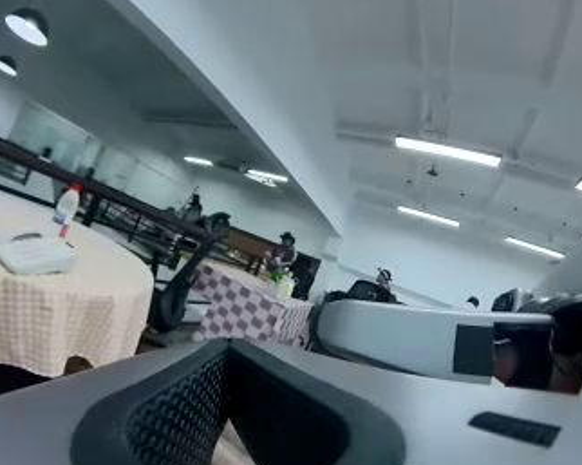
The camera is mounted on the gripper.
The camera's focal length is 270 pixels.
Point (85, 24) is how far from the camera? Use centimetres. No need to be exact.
Maybe 296 centimetres.
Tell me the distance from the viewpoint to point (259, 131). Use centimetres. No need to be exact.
It's roughly 273 centimetres from the lens.
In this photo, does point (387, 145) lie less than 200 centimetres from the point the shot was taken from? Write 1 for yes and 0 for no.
0
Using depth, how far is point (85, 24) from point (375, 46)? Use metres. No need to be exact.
That's roughly 4.60 metres.
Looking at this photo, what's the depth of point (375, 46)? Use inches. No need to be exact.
Close to 111 inches.
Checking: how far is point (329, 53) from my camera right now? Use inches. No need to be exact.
Around 123 inches.
